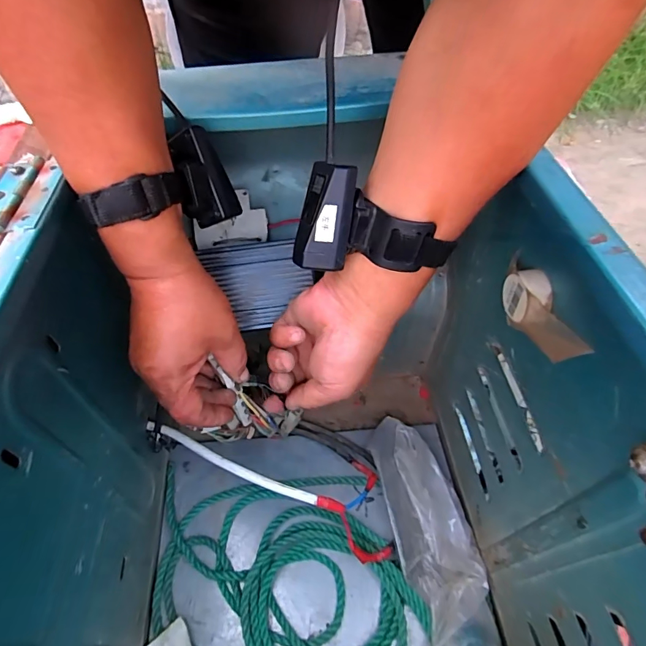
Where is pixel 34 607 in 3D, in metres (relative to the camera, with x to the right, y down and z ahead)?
(-0.166, 0.162, 0.230)

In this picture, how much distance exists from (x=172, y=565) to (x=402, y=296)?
35.6 cm

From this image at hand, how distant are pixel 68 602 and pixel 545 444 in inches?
13.25

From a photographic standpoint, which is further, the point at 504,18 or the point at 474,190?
the point at 474,190

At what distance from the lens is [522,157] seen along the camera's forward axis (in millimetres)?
250

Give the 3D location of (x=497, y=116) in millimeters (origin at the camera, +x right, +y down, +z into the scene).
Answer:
(92, -111, 228)

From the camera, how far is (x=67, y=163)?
0.232 m

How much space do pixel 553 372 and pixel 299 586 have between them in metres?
0.306

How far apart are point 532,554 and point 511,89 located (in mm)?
316

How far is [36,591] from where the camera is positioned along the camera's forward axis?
233 millimetres

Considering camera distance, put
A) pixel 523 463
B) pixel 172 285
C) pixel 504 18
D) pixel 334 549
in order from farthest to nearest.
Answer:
1. pixel 334 549
2. pixel 523 463
3. pixel 172 285
4. pixel 504 18

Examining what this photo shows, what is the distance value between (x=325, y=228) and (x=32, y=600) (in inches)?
11.03

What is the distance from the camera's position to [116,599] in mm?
332

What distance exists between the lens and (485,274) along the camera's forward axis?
14.81 inches

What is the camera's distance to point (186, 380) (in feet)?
0.969

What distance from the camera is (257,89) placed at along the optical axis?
33.4cm

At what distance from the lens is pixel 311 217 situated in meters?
0.275

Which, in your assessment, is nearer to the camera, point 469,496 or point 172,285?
point 172,285

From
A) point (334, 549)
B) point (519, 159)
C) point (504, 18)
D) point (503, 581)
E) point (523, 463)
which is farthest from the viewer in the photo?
point (334, 549)

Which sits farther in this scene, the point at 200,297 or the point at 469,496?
the point at 469,496

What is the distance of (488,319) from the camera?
1.241 ft

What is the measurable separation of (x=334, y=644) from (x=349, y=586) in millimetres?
47

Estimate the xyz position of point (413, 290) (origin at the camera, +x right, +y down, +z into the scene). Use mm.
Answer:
(63, -24, 301)
